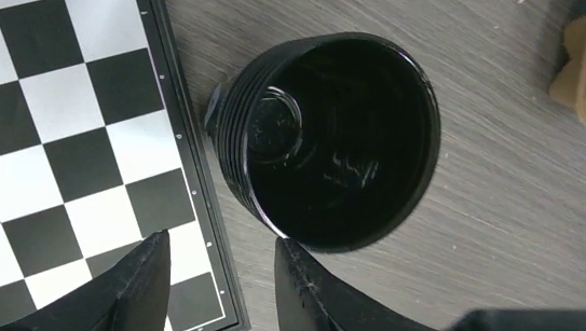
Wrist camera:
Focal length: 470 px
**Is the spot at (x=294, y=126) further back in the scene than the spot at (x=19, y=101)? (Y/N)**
Y

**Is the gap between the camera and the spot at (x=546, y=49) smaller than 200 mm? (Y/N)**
N

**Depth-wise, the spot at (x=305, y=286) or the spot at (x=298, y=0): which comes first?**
Should be the spot at (x=305, y=286).

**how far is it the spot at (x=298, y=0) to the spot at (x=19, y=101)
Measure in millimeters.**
179 mm

